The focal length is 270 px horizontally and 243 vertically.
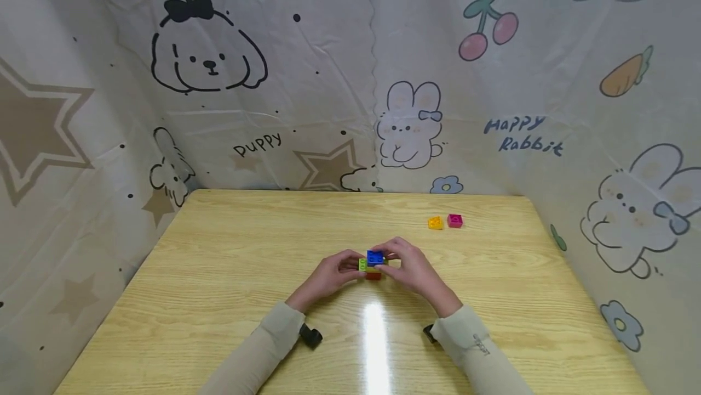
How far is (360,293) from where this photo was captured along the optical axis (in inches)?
22.69

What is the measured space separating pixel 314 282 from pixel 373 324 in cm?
15.1

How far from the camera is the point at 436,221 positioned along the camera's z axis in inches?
27.75

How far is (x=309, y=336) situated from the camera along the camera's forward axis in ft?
1.615

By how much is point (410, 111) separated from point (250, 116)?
0.380 metres

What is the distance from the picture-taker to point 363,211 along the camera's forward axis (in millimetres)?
751

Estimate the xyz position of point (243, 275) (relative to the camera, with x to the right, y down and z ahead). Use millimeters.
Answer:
(-243, 194, 611)

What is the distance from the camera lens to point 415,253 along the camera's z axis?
495mm

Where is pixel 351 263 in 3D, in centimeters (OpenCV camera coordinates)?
(0.0, 16.0, 59.1)

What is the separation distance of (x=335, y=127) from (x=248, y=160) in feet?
0.903

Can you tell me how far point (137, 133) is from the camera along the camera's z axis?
23.50 inches

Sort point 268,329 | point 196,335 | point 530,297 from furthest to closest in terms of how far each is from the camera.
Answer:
point 530,297 → point 196,335 → point 268,329

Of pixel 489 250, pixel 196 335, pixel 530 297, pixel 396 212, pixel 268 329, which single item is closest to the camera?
pixel 268 329

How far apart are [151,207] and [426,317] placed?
67.3 centimetres

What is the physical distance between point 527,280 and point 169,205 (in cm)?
89.1

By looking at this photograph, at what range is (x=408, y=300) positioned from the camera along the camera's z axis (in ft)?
1.852

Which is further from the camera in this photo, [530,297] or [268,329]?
[530,297]

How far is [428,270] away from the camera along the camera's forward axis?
488 mm

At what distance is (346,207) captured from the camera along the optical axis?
2.513 ft

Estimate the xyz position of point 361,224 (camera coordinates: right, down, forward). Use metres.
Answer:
(0.027, 0.077, 0.719)

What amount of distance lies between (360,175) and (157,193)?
0.513 m

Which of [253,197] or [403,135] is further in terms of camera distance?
[253,197]

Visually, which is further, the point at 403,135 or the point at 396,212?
the point at 396,212
